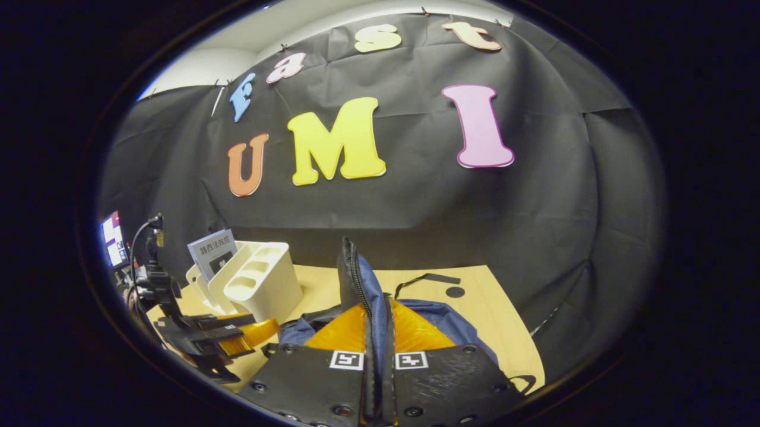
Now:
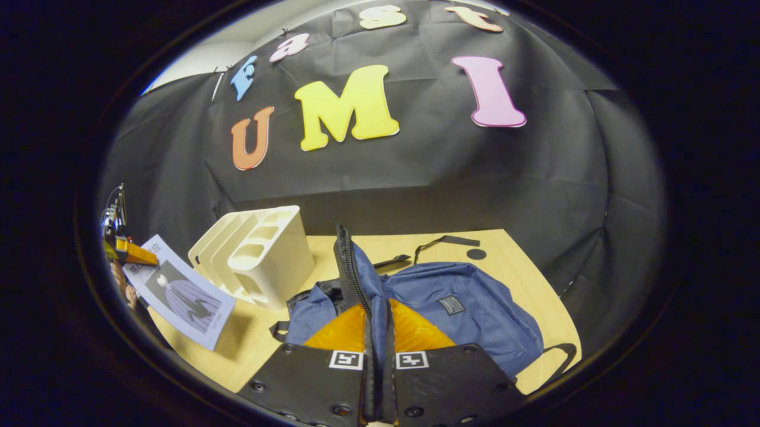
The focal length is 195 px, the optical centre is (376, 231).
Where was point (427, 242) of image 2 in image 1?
[409, 280]
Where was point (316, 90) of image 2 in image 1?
[308, 122]
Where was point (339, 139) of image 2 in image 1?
[329, 176]
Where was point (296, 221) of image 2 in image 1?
[285, 258]
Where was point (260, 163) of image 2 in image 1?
[254, 191]
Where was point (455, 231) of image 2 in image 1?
[438, 268]
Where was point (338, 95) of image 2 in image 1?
[329, 129]
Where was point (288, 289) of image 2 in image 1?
[277, 318]
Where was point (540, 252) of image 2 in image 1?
[523, 287]
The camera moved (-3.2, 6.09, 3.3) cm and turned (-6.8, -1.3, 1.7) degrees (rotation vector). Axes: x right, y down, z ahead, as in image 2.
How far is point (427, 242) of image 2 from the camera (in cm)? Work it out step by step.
Match in image 1: (409, 280)
Lens distortion: too large to triangulate
Depth ≈ 58.0 cm
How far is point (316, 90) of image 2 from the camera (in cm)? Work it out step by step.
Match in image 1: (308, 122)
Lens distortion: too large to triangulate
Depth ≈ 49.2 cm
